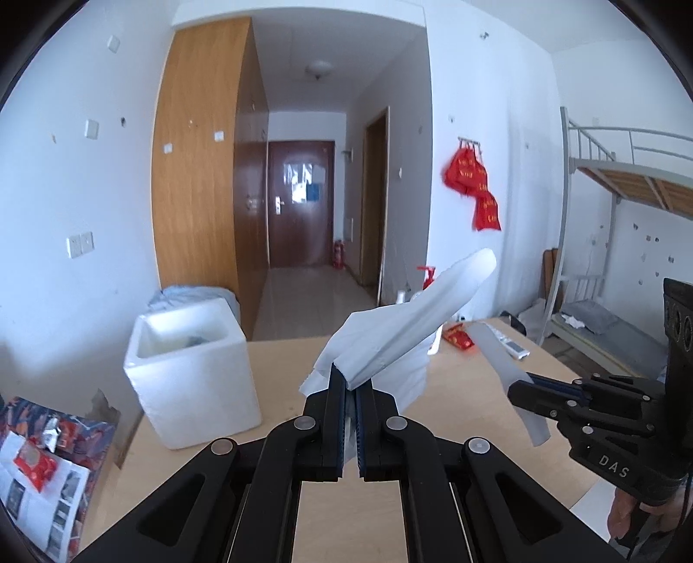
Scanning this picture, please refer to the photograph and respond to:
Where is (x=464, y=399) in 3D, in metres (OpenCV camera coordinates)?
(0.216, 0.181, 0.438)

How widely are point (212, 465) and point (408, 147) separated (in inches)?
86.29

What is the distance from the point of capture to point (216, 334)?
410mm

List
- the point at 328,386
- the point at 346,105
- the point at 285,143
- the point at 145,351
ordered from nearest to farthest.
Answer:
the point at 328,386 → the point at 145,351 → the point at 346,105 → the point at 285,143

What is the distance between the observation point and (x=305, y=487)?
0.279 meters

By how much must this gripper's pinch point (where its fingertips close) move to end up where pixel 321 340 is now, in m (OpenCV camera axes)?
(-0.064, 0.059, 0.511)

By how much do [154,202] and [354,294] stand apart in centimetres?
231.5

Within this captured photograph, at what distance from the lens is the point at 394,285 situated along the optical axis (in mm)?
2329

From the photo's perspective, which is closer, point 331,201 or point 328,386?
point 328,386

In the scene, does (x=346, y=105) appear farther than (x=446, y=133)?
Yes

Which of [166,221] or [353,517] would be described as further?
[166,221]

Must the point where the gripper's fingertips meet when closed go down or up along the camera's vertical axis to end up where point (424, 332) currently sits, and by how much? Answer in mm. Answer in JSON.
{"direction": "up", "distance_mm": 21}

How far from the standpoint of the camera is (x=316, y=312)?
262.8cm

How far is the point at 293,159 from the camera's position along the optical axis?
3548mm

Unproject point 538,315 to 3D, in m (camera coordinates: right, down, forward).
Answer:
(1.718, 0.130, 1.961)

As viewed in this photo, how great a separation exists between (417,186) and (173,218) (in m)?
1.682

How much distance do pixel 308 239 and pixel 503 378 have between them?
408.5 centimetres

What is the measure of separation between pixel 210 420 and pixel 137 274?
137.6 cm

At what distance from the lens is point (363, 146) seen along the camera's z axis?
9.233 feet

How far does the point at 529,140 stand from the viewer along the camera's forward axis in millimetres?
1570

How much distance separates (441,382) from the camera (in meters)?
0.489

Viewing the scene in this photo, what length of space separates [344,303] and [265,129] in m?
2.637

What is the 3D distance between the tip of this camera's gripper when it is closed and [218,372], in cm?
24.9

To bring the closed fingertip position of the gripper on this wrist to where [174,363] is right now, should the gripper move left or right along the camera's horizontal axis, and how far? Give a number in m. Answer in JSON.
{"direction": "left", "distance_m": 0.211}

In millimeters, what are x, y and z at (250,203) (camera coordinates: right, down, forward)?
(-870, -876, 2168)

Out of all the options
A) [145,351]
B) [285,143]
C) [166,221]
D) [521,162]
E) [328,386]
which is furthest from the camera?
[285,143]

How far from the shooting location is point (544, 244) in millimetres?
1979
